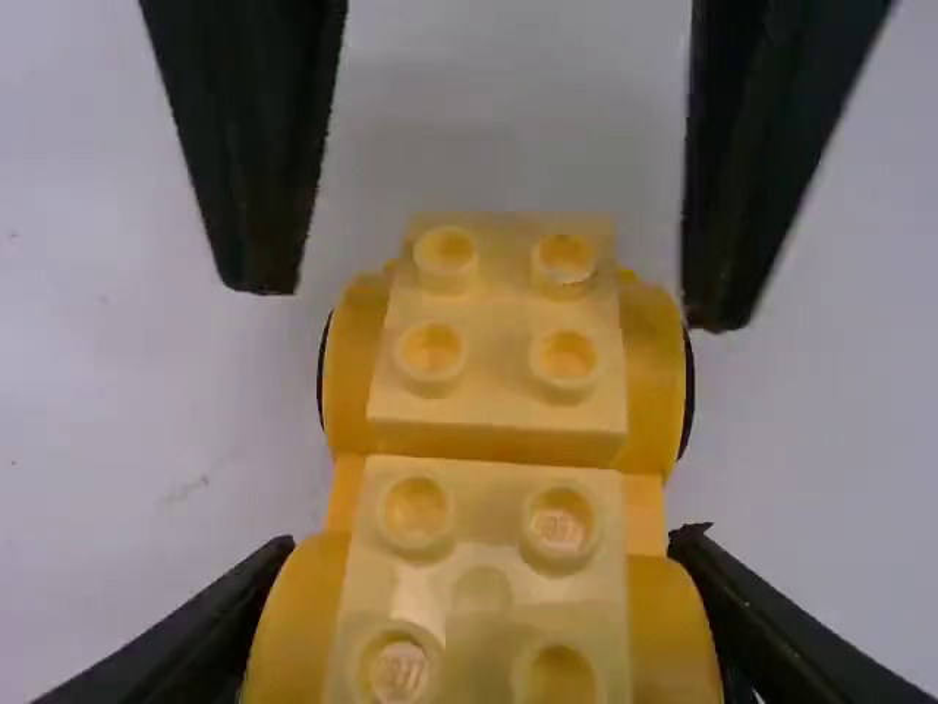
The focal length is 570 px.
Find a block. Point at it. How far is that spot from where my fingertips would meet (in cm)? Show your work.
Where the fingertips would meet: pixel (484, 565), depth ≈ 9.5 cm
Block: pixel (484, 587), depth ≈ 6.4 cm
Ahead = object depth − fingertip depth = 6.4 − 9.5 = -3.1 cm
Right of the fingertips ≈ 0.0 cm
Down from the fingertips ≈ -0.9 cm
Distance = √(ahead² + right² + down²) = √((-3.1)² + 0.0² + (-0.9)²) = 3.2 cm
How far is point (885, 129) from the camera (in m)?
0.158
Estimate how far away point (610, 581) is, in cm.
6.5
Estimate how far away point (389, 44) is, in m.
0.181
